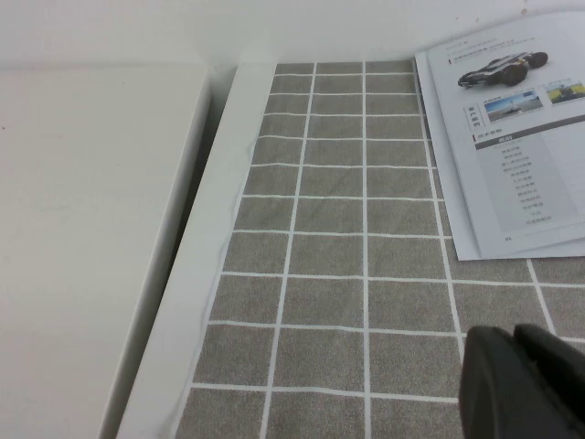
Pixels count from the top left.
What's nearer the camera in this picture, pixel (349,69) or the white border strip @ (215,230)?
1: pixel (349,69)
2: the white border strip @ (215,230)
2
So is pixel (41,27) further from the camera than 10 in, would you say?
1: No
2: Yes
2
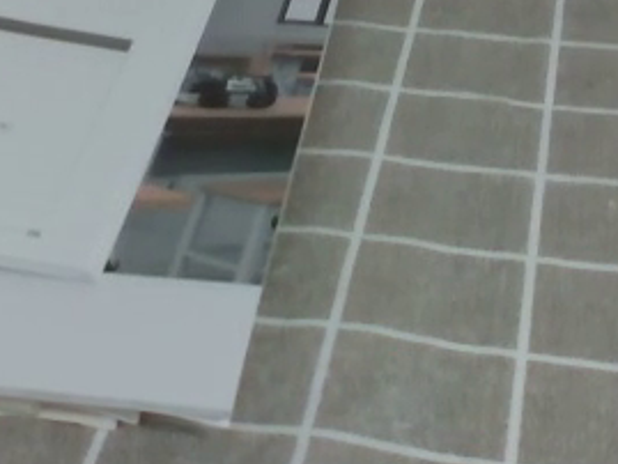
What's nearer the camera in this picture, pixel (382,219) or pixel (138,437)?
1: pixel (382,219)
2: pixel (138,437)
2
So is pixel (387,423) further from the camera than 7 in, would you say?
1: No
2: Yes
2
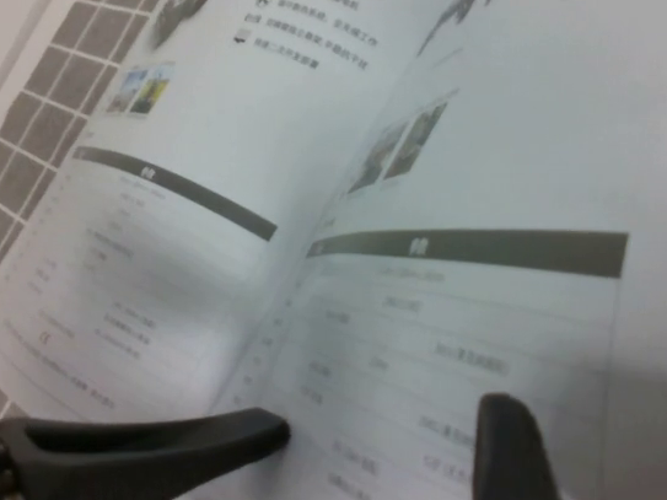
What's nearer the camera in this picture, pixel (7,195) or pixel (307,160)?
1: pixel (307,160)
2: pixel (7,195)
1
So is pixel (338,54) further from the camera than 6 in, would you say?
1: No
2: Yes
2
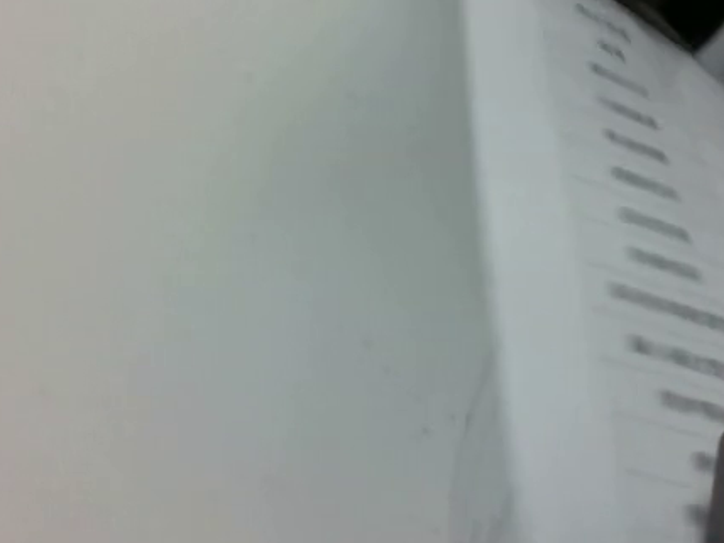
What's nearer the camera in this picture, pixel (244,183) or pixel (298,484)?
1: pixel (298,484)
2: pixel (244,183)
2
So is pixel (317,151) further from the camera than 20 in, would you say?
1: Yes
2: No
2
